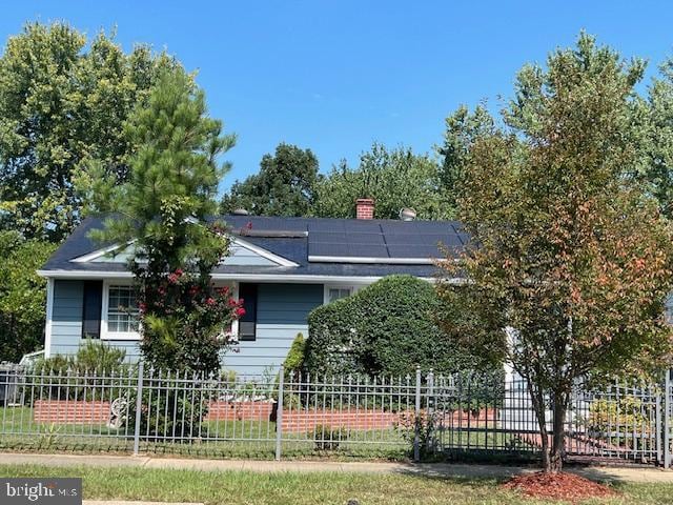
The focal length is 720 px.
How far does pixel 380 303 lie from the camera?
1474cm

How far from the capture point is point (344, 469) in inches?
381

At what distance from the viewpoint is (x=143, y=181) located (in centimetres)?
1132

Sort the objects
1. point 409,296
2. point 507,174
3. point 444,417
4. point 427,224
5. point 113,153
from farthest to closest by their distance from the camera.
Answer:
point 113,153, point 427,224, point 409,296, point 444,417, point 507,174

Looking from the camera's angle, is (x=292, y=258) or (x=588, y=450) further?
(x=292, y=258)

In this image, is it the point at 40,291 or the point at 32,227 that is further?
the point at 32,227

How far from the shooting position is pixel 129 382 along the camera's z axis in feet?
35.2

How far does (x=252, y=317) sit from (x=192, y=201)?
5.85 m

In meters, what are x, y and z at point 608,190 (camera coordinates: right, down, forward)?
(3.14, -0.71, 8.32)

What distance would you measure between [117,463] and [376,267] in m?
8.75

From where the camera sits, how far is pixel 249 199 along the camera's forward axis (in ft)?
147

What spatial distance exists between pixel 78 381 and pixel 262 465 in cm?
447

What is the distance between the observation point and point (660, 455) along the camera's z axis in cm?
1048

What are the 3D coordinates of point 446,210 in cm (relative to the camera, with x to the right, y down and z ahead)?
(530, -200, 3478)

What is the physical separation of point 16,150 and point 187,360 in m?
24.1

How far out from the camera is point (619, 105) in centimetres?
841

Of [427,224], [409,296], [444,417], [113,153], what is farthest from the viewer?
[113,153]

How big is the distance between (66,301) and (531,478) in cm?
1169

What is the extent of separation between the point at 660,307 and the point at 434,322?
8.81 ft

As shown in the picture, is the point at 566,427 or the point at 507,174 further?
the point at 566,427

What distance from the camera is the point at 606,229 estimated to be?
7973 mm

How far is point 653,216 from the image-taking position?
27.2 ft

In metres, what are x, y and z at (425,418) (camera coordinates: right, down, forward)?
(1.31, 2.43, 10.59)
